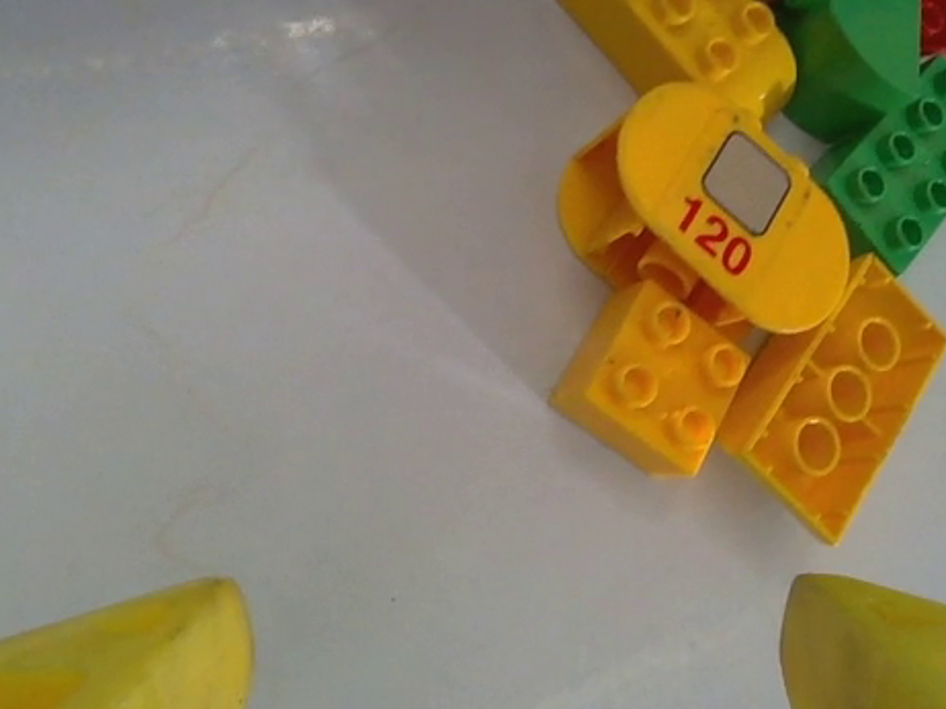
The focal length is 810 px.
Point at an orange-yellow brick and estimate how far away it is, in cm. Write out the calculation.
Location: (650, 382)
Opposite edges: (588, 335), (717, 422)
Apparent span = √((717 − 588)² + (422 − 335)²) = 156 px
Physical span ≈ 3.4 cm
Depth = focal length × physical span ÷ apparent span = 810 × 3.4 ÷ 156 = 17.7 cm
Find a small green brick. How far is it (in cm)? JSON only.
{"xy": [895, 181], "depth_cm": 20.6}
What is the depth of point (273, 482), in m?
0.160
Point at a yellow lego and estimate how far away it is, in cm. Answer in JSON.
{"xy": [662, 3], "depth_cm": 18.7}
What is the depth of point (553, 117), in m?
0.197
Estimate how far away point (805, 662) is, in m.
0.087
